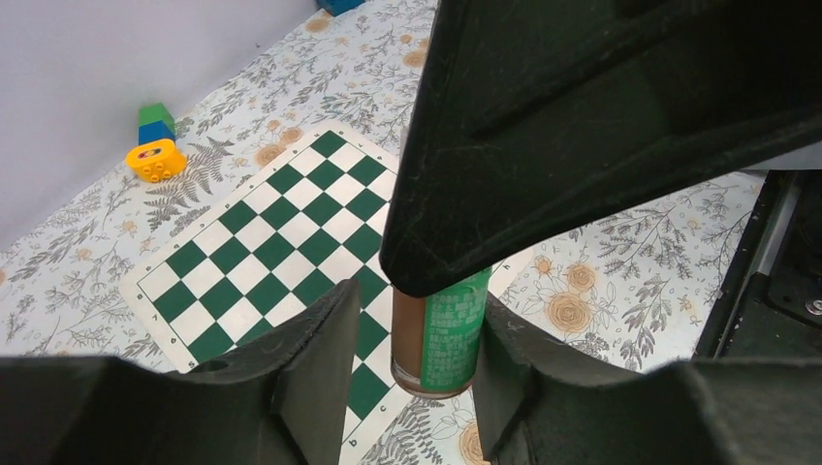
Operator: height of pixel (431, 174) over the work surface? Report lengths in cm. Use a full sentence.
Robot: Pixel (431, 174) is 33.5 cm above the work surface.
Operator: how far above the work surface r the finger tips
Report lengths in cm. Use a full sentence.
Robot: The tool tip's height over the work surface is 25.7 cm.
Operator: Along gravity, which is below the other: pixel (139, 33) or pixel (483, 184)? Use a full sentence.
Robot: The one that's lower is pixel (139, 33).
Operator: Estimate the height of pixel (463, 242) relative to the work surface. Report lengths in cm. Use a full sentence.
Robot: Relative to the work surface, the height of pixel (463, 242) is 32.4 cm.
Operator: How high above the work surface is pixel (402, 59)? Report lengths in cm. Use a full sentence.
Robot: Measured up from the work surface, pixel (402, 59) is at 0.0 cm.
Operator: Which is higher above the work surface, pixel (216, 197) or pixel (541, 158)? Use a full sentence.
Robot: The one that's higher is pixel (541, 158).
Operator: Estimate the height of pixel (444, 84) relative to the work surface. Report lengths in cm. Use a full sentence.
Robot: Measured up from the work surface, pixel (444, 84) is at 34.8 cm.
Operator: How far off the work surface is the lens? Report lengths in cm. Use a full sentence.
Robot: The camera is 39.4 cm above the work surface.
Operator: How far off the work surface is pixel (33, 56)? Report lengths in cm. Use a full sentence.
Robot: Pixel (33, 56) is 14.7 cm above the work surface.
